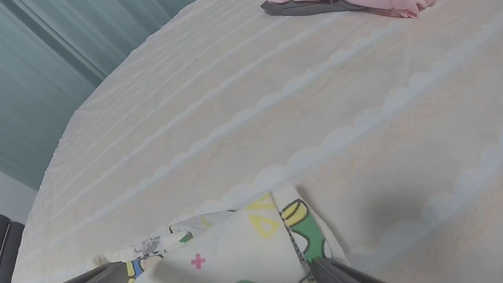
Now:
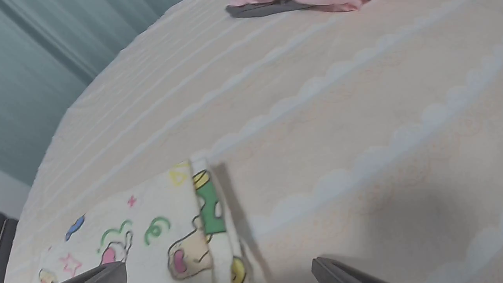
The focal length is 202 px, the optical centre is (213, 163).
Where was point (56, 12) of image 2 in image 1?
[64, 10]
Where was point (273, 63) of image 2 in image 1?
[343, 67]
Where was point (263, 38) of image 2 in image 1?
[319, 38]
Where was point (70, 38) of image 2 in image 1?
[78, 38]
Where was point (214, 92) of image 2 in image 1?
[274, 96]
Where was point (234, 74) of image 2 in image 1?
[295, 77]
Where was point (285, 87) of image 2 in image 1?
[366, 96]
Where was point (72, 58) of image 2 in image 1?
[80, 58]
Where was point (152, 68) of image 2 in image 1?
[178, 68]
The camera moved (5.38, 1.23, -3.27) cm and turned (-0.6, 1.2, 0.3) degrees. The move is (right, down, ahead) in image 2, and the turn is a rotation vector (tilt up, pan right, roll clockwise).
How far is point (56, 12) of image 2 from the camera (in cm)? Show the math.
In image 1: (64, 10)
Lens distortion: too large to triangulate
Estimated depth ≈ 88.2 cm
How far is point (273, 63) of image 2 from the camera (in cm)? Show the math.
In image 1: (343, 67)
Lens distortion: too large to triangulate
Estimated depth ≈ 19.1 cm
